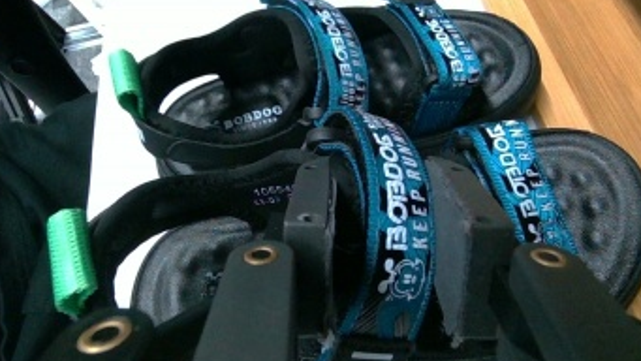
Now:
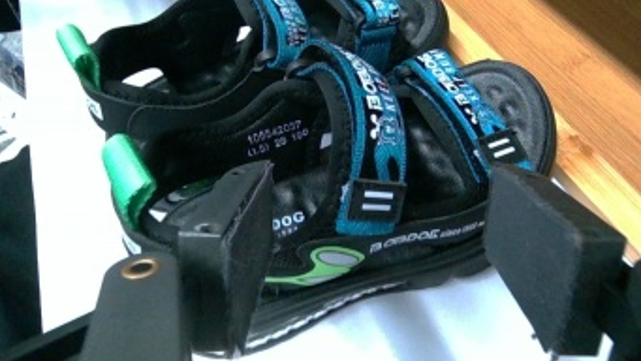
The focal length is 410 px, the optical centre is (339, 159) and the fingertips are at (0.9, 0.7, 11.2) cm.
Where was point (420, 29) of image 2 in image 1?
[504, 84]
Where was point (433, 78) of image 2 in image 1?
[498, 166]
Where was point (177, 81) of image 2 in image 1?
[233, 87]
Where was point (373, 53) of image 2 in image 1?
[440, 110]
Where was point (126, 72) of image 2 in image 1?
[183, 78]
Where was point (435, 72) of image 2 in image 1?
[503, 158]
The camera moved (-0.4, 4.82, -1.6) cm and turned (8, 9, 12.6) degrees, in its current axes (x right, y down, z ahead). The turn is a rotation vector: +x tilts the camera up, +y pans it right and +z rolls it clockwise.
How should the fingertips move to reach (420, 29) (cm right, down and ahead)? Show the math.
Same point in image 1: (504, 84)
Lens distortion: small
With the camera's turn undone = (504, 84) rotated by (-8, -9, -12.6) degrees = (418, 119)
Disparity in y = 119 - 29 = 90 px
Pixels from centre = 119 - 159 = -40 px
Depth = (focal length * move down - pixels from centre * move ahead) / disparity = (410 * 4.82 - (-40) * (-1.6)) / 90 = (1976.2 - 64) / 90 = 1912.2 / 90 = 21.2 cm
Right of the camera = (x - centre x) * depth / focal length = (420 - 339) * 21.2 / 410 = 4.2 cm
Down from the camera = (y - centre y) * depth / focal length = (29 - 159) * 21.2 / 410 = -6.7 cm
From the fingertips = (right, down, depth) - fingertips = (4.2, -6.7, 21.2) - (0.9, 0.7, 11.2) = (3.3, -7.4, 10.0) cm
Is that point where the fingertips would close? no
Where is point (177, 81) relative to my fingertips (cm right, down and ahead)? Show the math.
Same point in image 1: (233, 87)
Lens distortion: small
With the camera's turn undone = (233, 87) rotated by (-8, -9, -12.6) degrees = (155, 175)
Disparity in y = 175 - 81 = 94 px
Pixels from centre = 175 - 159 = 16 px
Depth = (focal length * move down - pixels from centre * move ahead) / disparity = (410 * 4.82 - 16 * (-1.6)) / 94 = (1976.2 - (-25.6)) / 94 = 2001.8 / 94 = 21.3 cm
Right of the camera = (x - centre x) * depth / focal length = (177 - 339) * 21.3 / 410 = -8.4 cm
Down from the camera = (y - centre y) * depth / focal length = (81 - 159) * 21.3 / 410 = -4.1 cm
From the fingertips = (right, down, depth) - fingertips = (-8.4, -4.1, 21.3) - (0.9, 0.7, 11.2) = (-9.3, -4.8, 10.1) cm
Is that point where the fingertips would close? no
